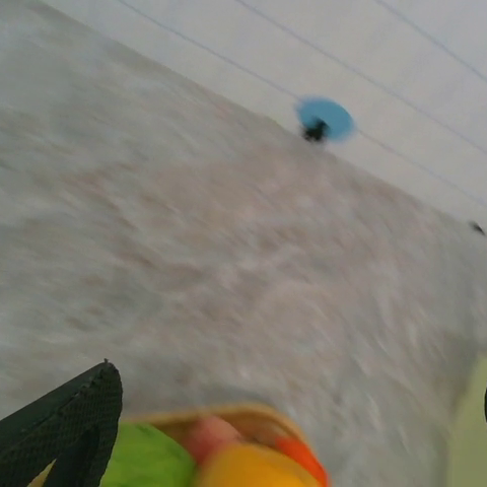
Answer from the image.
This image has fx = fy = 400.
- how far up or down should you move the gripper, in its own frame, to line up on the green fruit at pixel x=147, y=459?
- 4.4 in down
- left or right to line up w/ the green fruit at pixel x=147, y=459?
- left
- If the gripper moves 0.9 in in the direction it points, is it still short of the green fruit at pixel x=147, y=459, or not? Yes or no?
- yes
